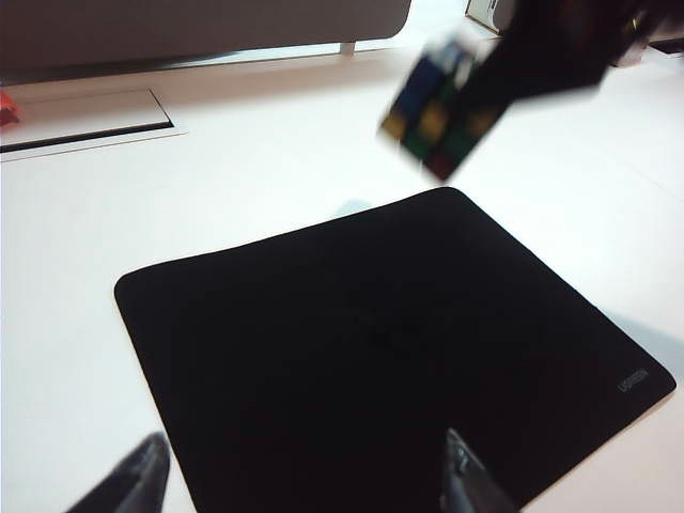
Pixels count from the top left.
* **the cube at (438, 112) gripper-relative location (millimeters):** 59 to the right, 14 up, 232 forward
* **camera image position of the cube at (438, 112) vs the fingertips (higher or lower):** higher
